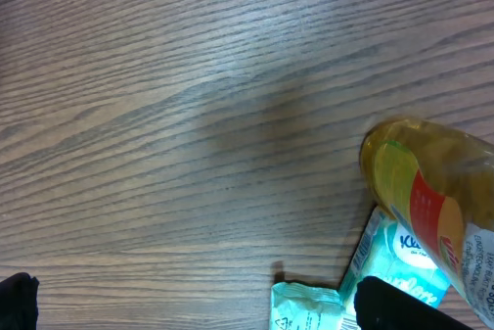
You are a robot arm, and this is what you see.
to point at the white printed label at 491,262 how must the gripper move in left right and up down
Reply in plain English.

Jog 8.1 cm right and 1.2 cm up.

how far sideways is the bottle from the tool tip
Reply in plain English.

Roughly 8.7 cm right.

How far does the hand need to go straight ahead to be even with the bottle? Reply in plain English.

3.2 cm in the pointing direction.

